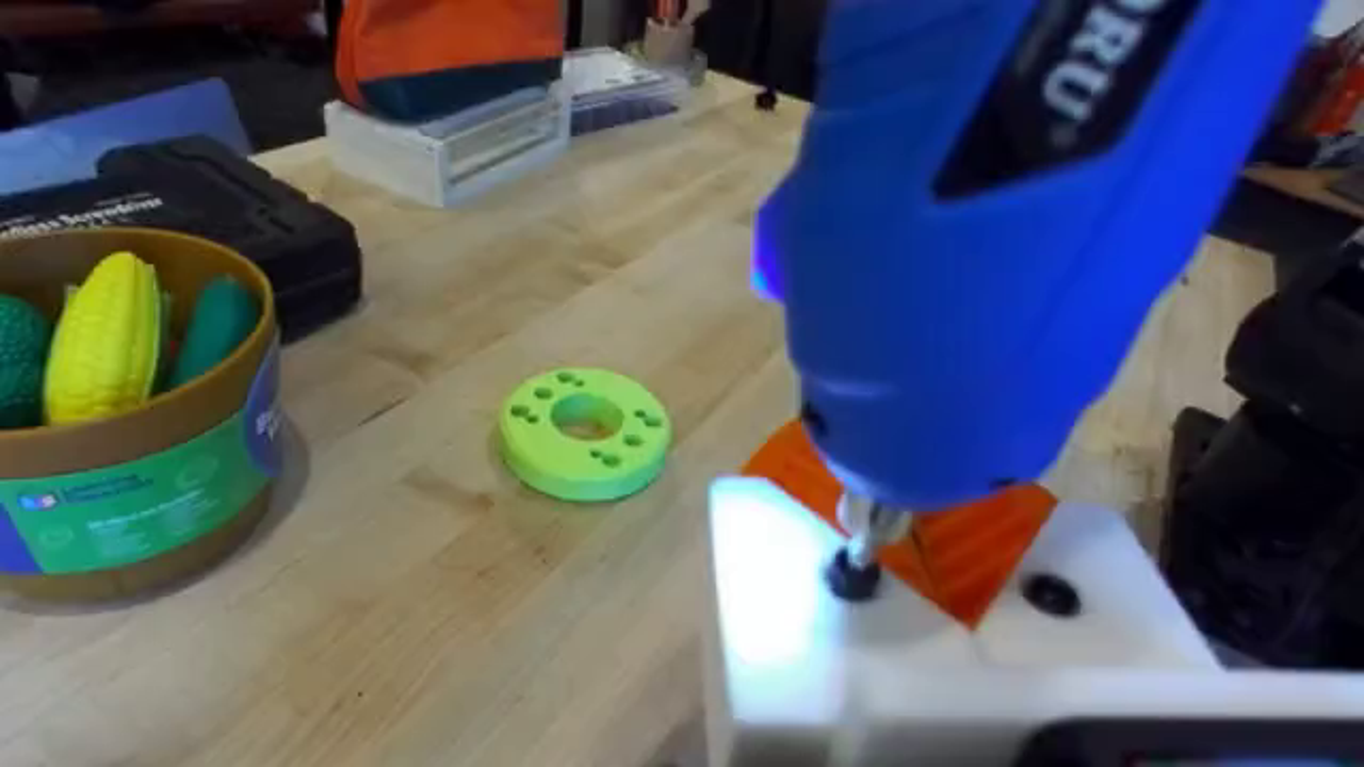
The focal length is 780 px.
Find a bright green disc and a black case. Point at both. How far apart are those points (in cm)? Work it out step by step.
Bright green disc: pixel (585, 425), depth ≈ 42.1 cm
Black case: pixel (177, 184), depth ≈ 45.1 cm
Difference across the image ≈ 27.8 cm
Depth difference = 45.1 - 42.1 = 3.0 cm
Distance = sqrt(difference across the image^2 + depth difference^2) = sqrt(27.8^2 + 3.0^2) = 28.0 cm
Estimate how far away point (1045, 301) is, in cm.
9.8
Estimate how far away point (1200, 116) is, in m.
0.09
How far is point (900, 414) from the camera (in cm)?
11.7
